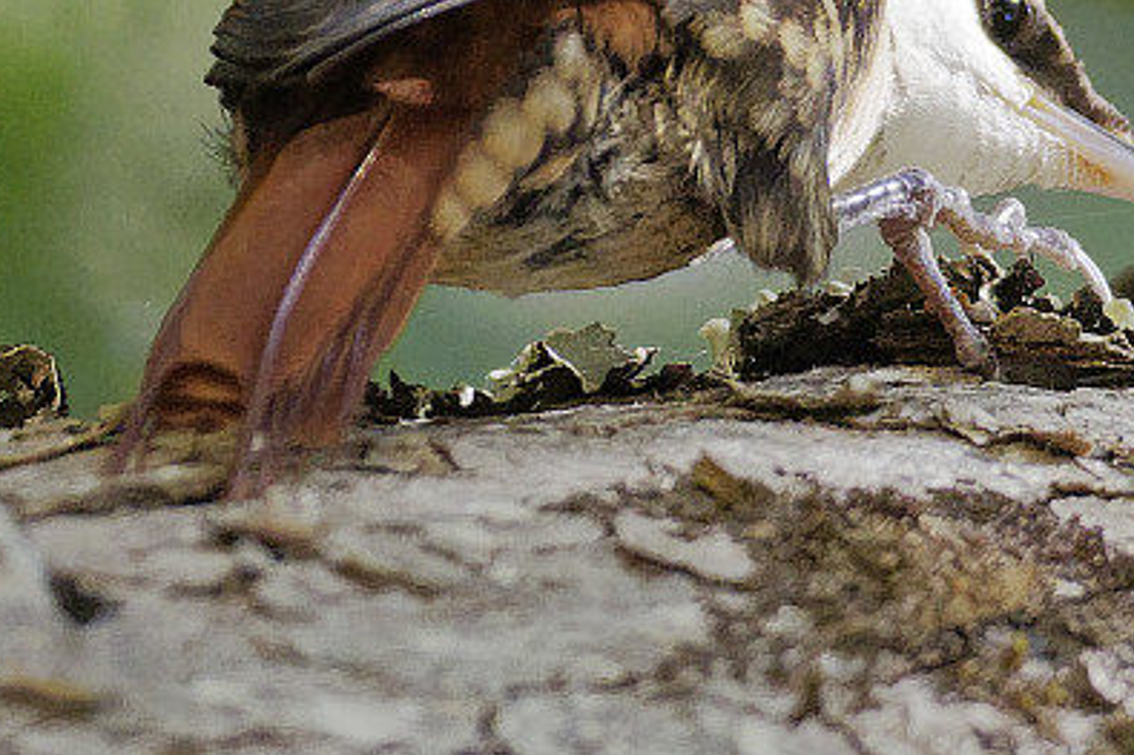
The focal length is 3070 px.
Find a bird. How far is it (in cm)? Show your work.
Position in the image: (612, 81)
Edge pixels: (233, 150), (1043, 4)
Span in pixels = sqrt((1043 - 233)^2 + (150 - 4)^2) = 823 px
Real span ≈ 5.9 cm
Depth = focal length * real span / span in pixels = 3070 * 5.9 / 823 = 22.0 cm
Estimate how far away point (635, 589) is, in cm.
18.5
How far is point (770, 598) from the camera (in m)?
0.19
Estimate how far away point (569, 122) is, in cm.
21.5
